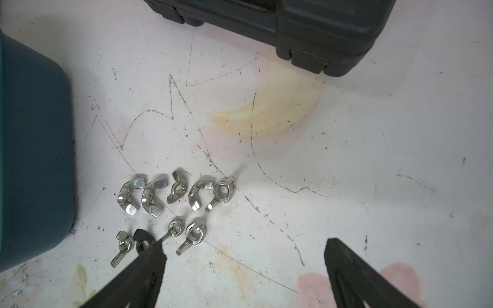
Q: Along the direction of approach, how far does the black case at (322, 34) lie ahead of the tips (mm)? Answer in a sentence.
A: Projected onto the approach axis, the distance from the fingertips to the black case at (322, 34) comes to 79 millimetres.
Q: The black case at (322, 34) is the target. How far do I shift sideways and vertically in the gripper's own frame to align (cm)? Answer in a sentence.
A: Aligning the claw with the black case at (322, 34) in the tool frame takes 5.4 centimetres to the right and 10.1 centimetres up.
